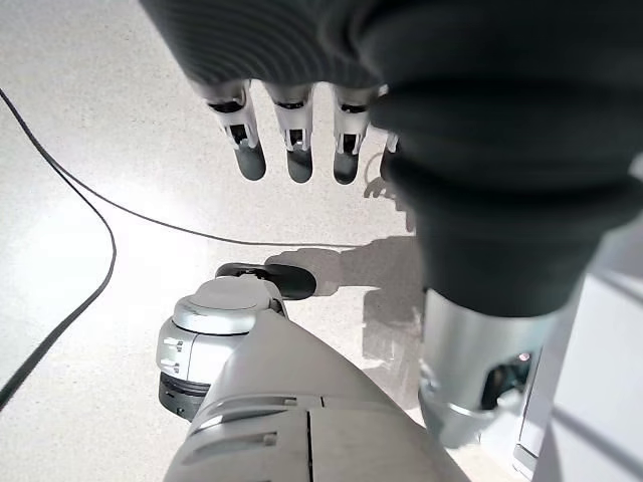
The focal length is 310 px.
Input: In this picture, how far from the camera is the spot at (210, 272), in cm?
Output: About 62.0 cm from the camera.
